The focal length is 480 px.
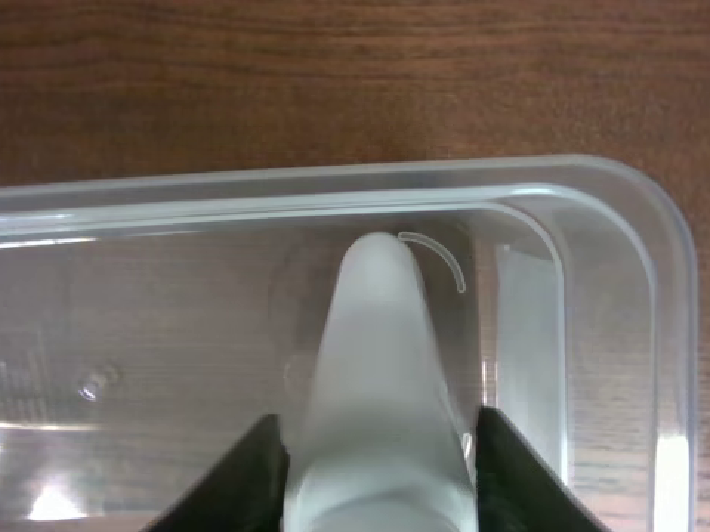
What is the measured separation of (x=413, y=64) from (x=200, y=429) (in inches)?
6.21

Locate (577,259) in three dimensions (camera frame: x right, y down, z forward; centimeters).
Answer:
(8.0, -0.2, 17.2)

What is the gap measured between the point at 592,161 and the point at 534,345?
0.226ft

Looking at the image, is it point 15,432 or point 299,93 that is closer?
point 299,93

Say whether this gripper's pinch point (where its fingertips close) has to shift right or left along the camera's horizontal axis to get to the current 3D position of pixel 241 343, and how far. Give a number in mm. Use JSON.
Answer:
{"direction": "left", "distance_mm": 43}

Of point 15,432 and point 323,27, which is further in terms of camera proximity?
point 15,432

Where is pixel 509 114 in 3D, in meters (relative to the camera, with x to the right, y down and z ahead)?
(0.054, -0.053, 0.167)

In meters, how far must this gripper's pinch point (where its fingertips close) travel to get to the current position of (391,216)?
0.095

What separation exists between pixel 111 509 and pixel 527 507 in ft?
0.625

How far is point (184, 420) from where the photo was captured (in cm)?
18.7

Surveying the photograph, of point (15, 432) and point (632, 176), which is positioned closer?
point (632, 176)

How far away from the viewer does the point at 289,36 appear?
16.7cm

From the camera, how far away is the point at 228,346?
18.2cm

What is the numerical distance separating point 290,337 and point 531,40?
5.36 inches

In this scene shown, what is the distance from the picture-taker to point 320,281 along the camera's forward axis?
0.583 feet

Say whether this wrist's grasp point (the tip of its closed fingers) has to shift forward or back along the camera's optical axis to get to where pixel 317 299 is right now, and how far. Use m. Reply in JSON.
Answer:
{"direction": "forward", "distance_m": 0.083}

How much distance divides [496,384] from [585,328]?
0.126 feet

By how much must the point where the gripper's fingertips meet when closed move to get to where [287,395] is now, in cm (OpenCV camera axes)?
(-2.6, 1.5, 8.9)

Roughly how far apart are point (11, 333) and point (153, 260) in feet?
0.212

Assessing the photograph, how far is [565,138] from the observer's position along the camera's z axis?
0.549 ft

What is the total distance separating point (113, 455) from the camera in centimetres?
19.0

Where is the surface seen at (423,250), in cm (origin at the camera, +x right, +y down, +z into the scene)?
(2.5, -0.6, 17.4)

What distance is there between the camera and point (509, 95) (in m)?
0.166

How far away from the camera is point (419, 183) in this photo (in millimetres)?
171

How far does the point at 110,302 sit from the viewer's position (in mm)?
182
